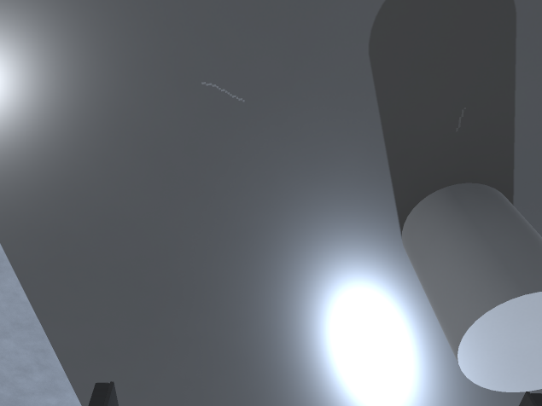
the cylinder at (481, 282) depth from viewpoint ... 14.9 centimetres.
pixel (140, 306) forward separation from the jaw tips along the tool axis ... 8.5 centimetres.
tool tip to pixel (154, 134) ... 10.9 centimetres.
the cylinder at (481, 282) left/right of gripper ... Right.
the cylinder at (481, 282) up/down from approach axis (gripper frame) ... Up 1.4 centimetres.
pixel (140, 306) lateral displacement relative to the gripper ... Left 6.9 centimetres.
